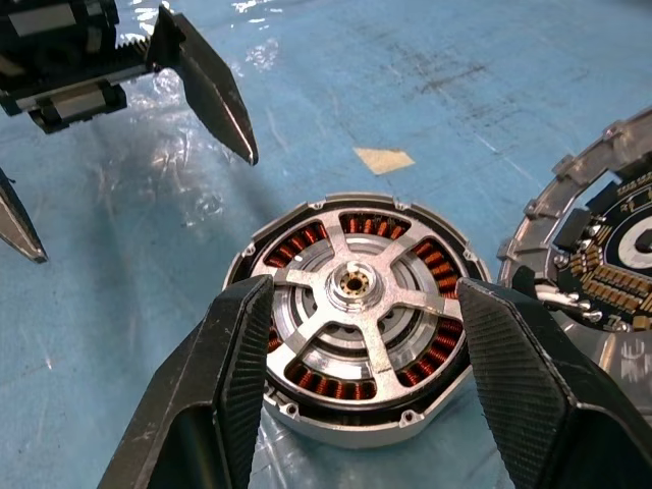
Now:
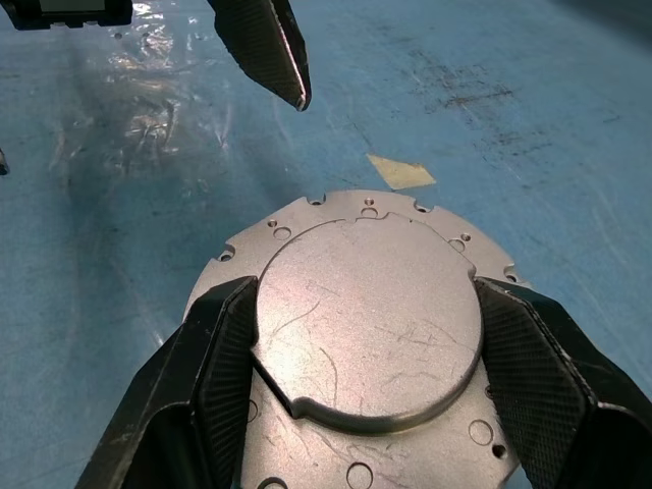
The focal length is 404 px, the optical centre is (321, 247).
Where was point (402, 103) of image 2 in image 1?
[382, 96]
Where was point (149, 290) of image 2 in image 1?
[186, 285]
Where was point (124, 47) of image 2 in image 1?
[140, 90]
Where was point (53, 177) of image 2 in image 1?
[101, 209]
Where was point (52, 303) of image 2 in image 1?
[115, 304]
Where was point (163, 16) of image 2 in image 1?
hidden
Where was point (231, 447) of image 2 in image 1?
on the gripper
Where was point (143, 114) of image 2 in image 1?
[162, 145]
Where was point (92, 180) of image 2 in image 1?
[130, 207]
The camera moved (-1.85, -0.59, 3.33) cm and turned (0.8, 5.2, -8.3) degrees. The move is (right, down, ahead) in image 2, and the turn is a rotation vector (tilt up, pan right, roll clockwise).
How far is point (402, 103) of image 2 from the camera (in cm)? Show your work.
In image 1: (382, 96)
Lens distortion: small
Without the rotation = (382, 96) rotated by (-0.8, -5.2, 8.3) degrees = (365, 112)
Parallax in x = 365 - 402 = -37 px
Pixels from centre = 365 - 321 = 44 px
Depth = (focal length * move right - pixels from centre * move ahead) / parallax = (404 * (-1.85) - 44 * 3.33) / (-37) = (-747.4 - 146.52) / (-37) = -893.92 / (-37) = 24.2 cm
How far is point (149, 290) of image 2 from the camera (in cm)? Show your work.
In image 1: (186, 285)
Lens distortion: small
Without the rotation = (186, 285) rotated by (-0.8, -5.2, 8.3) degrees = (139, 269)
Parallax in y = 269 - 290 = -21 px
Pixels from centre = 269 - 247 = 22 px
Depth = (focal length * move down - pixels from centre * move ahead) / parallax = (404 * (-0.59) - 22 * 3.33) / (-21) = (-238.36 - 73.26) / (-21) = -311.62 / (-21) = 14.8 cm
